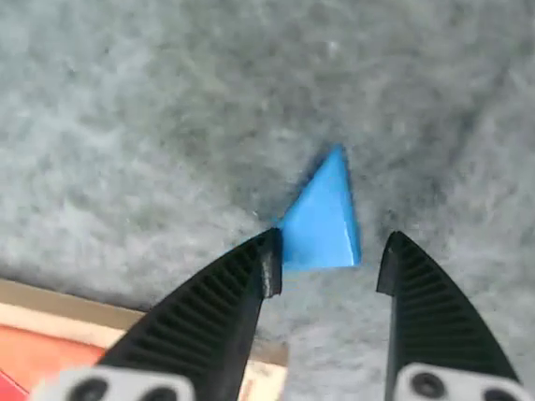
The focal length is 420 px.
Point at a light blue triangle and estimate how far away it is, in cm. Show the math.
Pixel: (324, 219)
Opposite edges: (285, 213), (351, 204)
Apparent size = sqrt((351 - 285)^2 + (213 - 204)^2) = 67 px
Physical size ≈ 1.9 cm
Distance from the camera = focal length * physical size / apparent size = 420 * 1.9 / 67 = 11.9 cm
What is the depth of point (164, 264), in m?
0.132
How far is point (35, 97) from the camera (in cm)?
11.1
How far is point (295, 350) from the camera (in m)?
0.147
